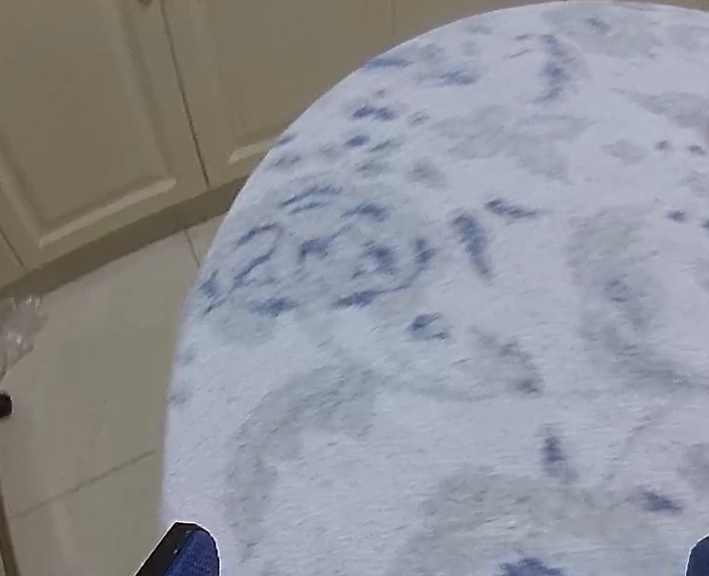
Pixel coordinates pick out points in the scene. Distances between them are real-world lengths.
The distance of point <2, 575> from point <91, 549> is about 16.4 centimetres.
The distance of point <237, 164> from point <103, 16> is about 44.4 centimetres.
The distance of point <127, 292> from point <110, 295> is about 4.2 centimetres.
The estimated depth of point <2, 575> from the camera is 70.8 centimetres.
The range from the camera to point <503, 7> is 118.6 centimetres.
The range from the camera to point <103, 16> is 88.1 centimetres.
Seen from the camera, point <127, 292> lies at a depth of 117.1 centimetres.
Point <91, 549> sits 82.8 centimetres from the camera.
